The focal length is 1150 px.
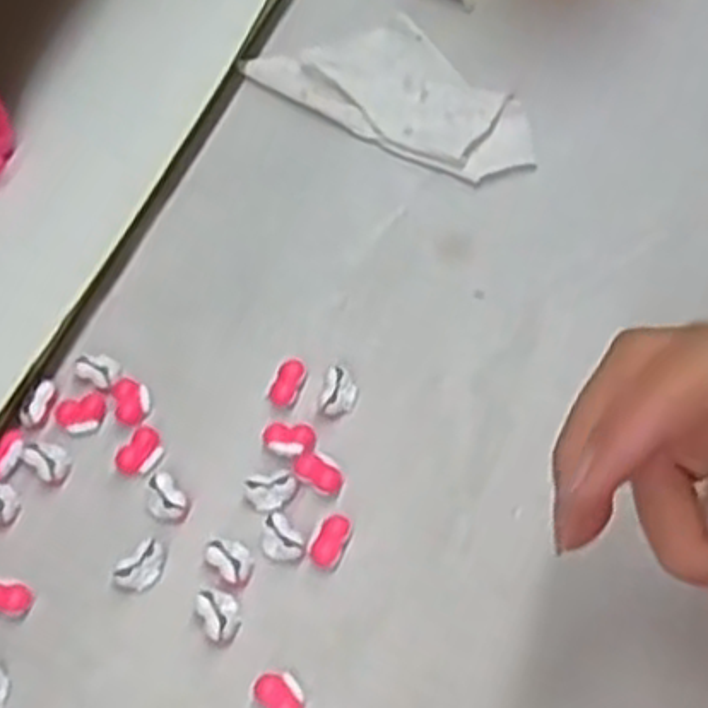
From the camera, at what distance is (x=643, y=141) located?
37.3cm

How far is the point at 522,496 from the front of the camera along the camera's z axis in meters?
0.32

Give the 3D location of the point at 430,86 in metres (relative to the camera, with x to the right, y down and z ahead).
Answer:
(0.026, -0.091, 0.386)

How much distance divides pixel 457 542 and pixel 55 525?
11.4 centimetres

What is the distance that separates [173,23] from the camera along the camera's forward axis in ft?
1.35

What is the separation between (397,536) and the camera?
32.3 cm

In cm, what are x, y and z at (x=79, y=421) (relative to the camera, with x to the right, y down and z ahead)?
(-8.0, 1.9, 35.0)

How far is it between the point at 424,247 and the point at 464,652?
4.85 inches

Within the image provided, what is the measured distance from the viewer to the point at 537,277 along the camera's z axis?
1.161 feet

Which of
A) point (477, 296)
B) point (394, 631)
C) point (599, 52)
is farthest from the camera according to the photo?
point (599, 52)

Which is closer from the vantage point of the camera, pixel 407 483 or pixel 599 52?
pixel 407 483

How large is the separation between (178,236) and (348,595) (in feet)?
0.43

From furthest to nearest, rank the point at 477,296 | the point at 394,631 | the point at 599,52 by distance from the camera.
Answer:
the point at 599,52
the point at 477,296
the point at 394,631

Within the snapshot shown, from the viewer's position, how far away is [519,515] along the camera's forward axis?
0.32 metres

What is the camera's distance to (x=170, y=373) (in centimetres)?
35.5

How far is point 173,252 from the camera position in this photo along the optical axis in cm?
37.6

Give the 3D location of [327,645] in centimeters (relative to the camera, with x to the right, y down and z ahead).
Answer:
(-0.6, 7.5, 31.3)

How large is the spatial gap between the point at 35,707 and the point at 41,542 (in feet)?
0.14

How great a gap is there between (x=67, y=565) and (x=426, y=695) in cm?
10.6

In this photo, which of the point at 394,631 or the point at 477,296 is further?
the point at 477,296

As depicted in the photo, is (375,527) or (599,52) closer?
(375,527)

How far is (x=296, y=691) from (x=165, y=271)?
0.454 ft

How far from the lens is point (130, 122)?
0.39 metres
